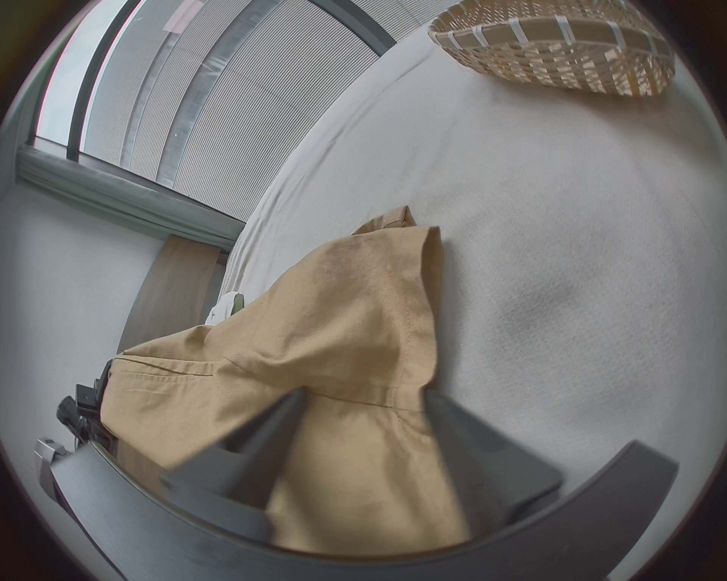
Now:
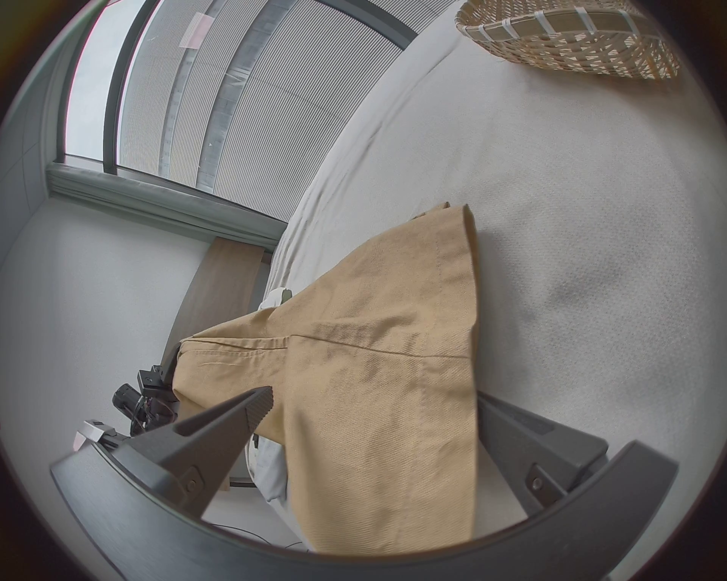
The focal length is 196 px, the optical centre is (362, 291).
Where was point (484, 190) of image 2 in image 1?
[432, 200]
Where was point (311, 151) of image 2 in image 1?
[275, 151]
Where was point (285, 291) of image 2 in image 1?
[238, 295]
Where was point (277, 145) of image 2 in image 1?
[241, 141]
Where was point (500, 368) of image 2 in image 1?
[441, 387]
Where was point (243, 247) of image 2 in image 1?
[199, 246]
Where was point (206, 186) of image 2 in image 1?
[167, 179]
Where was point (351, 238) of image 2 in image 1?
[302, 244]
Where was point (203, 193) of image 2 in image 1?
[161, 187]
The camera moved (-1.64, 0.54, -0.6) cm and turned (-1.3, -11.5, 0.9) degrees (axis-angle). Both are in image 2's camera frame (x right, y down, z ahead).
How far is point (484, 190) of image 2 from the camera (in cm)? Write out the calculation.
Match in image 1: (432, 200)
Lens distortion: too large to triangulate
Estimated depth ≈ 12.6 cm
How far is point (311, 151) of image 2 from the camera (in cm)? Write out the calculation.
Match in image 1: (275, 151)
Lens distortion: too large to triangulate
Estimated depth ≈ 101.7 cm
